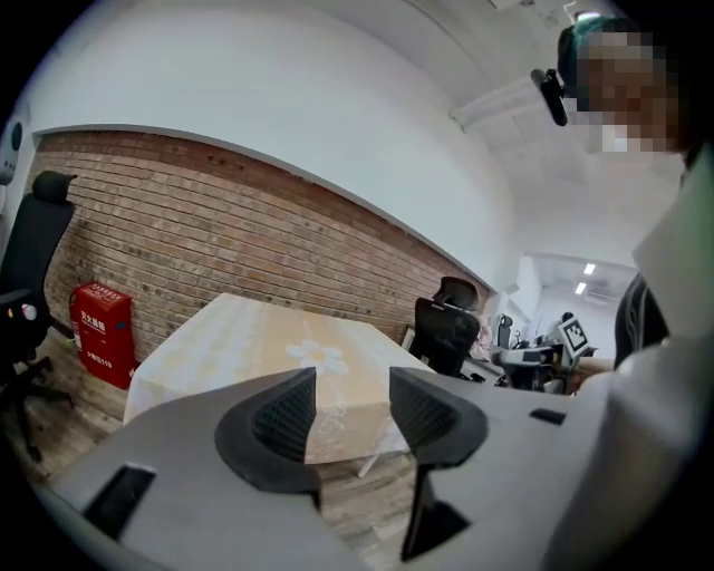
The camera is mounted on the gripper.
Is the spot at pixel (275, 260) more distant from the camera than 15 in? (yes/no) yes
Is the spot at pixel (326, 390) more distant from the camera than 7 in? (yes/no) yes
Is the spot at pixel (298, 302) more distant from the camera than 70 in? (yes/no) no
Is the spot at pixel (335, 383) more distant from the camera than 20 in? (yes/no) no
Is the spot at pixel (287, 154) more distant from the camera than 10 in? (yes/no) yes
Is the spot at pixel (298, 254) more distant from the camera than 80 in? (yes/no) no
